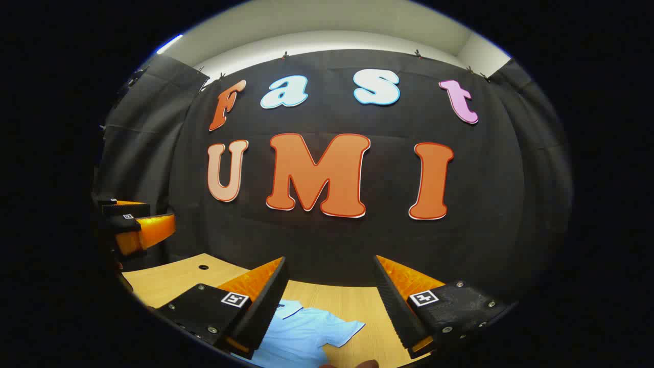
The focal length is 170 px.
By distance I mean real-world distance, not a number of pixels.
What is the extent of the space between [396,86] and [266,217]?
2.527 feet

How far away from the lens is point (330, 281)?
1.838 feet

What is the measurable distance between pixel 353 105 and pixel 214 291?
24.81 inches

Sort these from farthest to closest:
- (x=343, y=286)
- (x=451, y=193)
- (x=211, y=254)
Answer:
(x=211, y=254), (x=343, y=286), (x=451, y=193)

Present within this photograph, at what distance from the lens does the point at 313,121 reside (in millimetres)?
537

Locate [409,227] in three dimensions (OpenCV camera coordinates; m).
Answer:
(0.284, 0.158, 0.515)

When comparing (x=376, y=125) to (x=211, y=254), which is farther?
(x=211, y=254)

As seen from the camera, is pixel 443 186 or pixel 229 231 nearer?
pixel 443 186

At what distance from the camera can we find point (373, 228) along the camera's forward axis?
1.739 ft

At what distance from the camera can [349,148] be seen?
522mm

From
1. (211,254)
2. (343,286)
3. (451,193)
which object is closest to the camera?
(451,193)

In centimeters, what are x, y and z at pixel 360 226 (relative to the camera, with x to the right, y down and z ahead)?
(11.0, 14.8, 53.5)

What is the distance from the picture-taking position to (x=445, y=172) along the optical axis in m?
0.483

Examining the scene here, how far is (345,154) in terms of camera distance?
0.524m

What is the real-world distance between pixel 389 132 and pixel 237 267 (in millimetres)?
900

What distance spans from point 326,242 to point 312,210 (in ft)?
0.448

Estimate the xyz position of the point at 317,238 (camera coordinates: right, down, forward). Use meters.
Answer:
(-0.038, 0.204, 0.555)

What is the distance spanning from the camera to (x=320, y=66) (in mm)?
526

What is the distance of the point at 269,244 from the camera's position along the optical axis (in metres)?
0.580

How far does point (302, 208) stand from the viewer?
0.554 m

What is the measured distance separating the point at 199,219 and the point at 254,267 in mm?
379

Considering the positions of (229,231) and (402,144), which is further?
(229,231)

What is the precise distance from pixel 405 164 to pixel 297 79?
57.7 cm
